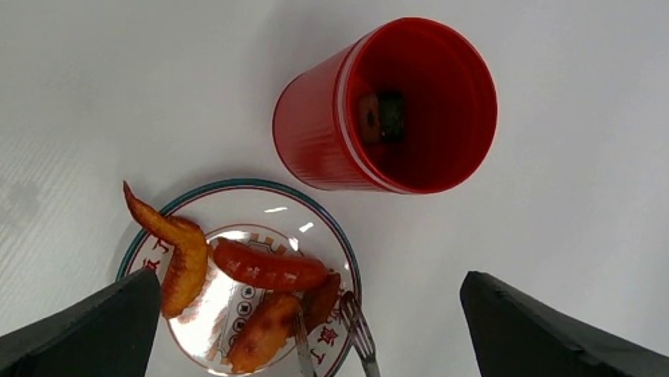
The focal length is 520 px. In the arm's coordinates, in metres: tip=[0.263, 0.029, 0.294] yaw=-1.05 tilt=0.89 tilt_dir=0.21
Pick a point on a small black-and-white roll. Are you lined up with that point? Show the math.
Small black-and-white roll: at (382, 114)
Going straight down, the gripper lands at: (191, 228)
Offset right in the picture: about 0.146 m
Offset up in the picture: about 0.092 m
Picture right, in the arm's axes = (cos(yaw), sin(yaw)) = (cos(-1.05), sin(-1.05)) = (0.498, -0.867)
Picture up, in the arm's axes = (-sin(yaw), cos(yaw)) = (0.867, 0.498)
Move = offset right * picture right + offset up * picture up = 0.146 * (0.498, -0.867) + 0.092 * (0.867, 0.498) = (0.152, -0.081) m
Target = tip + move = (0.263, 0.029) + (0.152, -0.081) = (0.415, -0.052) m
Length of the move = sqrt(0.152^2 + (-0.081)^2) = 0.172 m
Lined up (within 0.02 m)? 0.172 >= 0.02, so no
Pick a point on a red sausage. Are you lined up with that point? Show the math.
Red sausage: at (272, 268)
Going straight down, the gripper lands at: (191, 228)
Offset right in the picture: about 0.062 m
Offset up in the picture: about -0.032 m
Picture right, in the arm's axes = (cos(yaw), sin(yaw)) = (cos(-1.05), sin(-1.05)) = (0.498, -0.867)
Picture up, in the arm's axes = (-sin(yaw), cos(yaw)) = (0.867, 0.498)
Move = offset right * picture right + offset up * picture up = 0.062 * (0.498, -0.867) + (-0.032) * (0.867, 0.498) = (0.003, -0.070) m
Target = tip + move = (0.263, 0.029) + (0.003, -0.070) = (0.266, -0.041) m
Length of the move = sqrt(0.003^2 + (-0.070)^2) = 0.070 m
Lined up (within 0.02 m)? 0.070 >= 0.02, so no
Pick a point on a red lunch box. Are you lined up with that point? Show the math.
Red lunch box: at (326, 124)
Going straight down, the gripper lands at: (191, 228)
Offset right in the picture: about 0.069 m
Offset up in the picture: about 0.070 m
Picture right, in the arm's axes = (cos(yaw), sin(yaw)) = (cos(-1.05), sin(-1.05)) = (0.498, -0.867)
Picture up, in the arm's axes = (-sin(yaw), cos(yaw)) = (0.867, 0.498)
Move = offset right * picture right + offset up * picture up = 0.069 * (0.498, -0.867) + 0.070 * (0.867, 0.498) = (0.095, -0.025) m
Target = tip + move = (0.263, 0.029) + (0.095, -0.025) = (0.358, 0.004) m
Length of the move = sqrt(0.095^2 + (-0.025)^2) = 0.098 m
Lined up (within 0.02 m)? 0.098 >= 0.02, so no
